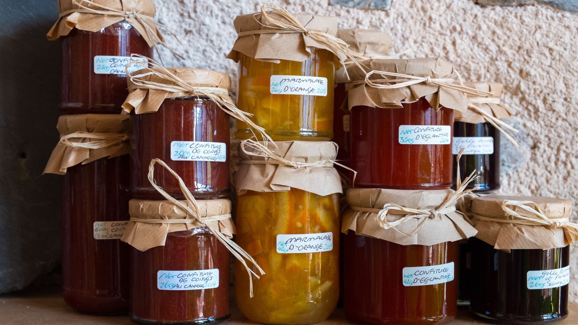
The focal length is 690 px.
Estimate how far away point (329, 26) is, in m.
0.501
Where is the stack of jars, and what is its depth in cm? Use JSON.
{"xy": [288, 171], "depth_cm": 48.9}
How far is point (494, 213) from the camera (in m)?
0.504
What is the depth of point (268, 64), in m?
0.496
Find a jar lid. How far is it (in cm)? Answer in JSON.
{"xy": [393, 214], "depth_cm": 49.1}
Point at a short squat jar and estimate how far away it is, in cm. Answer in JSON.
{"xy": [182, 142], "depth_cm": 47.2}
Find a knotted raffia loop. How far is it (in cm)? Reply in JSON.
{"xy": [187, 89], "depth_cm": 47.4}
